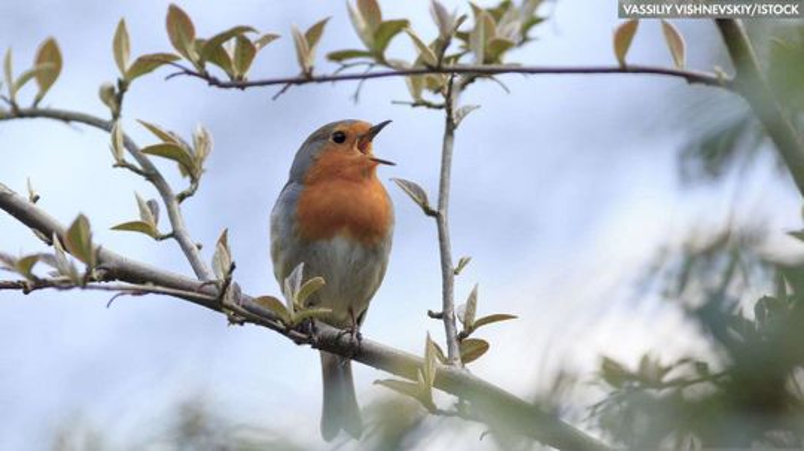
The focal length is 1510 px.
Would a ruler show the bird as wider than 9 centimeters? (yes/no) no
distance camera the bird
Report lengths in cm. Use a full sentence. The distance from the camera to the bird comes out to 64.7 centimeters.
